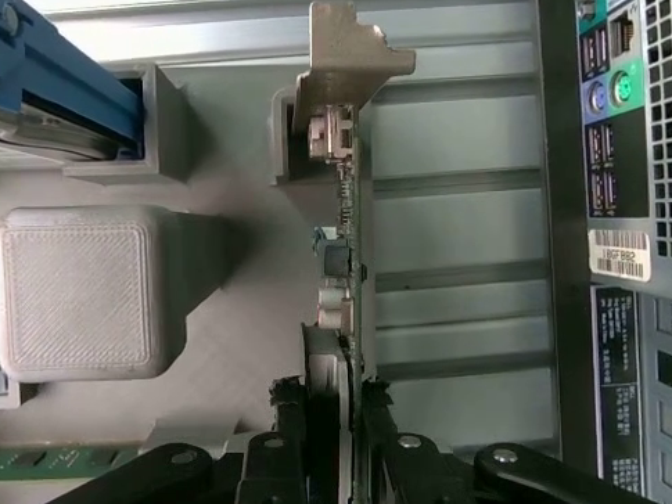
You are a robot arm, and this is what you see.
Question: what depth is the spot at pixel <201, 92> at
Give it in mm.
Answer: around 221 millimeters

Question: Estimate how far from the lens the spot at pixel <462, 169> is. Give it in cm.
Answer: around 23.4 centimeters

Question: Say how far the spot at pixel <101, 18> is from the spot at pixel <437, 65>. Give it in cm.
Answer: around 14.2 centimeters

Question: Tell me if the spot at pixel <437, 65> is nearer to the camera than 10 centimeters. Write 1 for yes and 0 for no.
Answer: 0

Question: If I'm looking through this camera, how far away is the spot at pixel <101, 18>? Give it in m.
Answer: around 0.221 meters

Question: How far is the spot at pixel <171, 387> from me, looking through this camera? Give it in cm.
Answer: around 22.6 centimeters

